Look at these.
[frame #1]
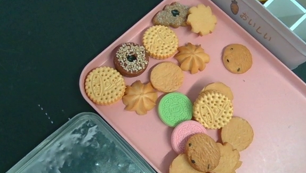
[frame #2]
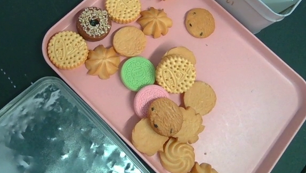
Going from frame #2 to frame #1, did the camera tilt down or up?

Up.

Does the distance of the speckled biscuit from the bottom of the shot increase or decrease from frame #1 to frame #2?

Increase.

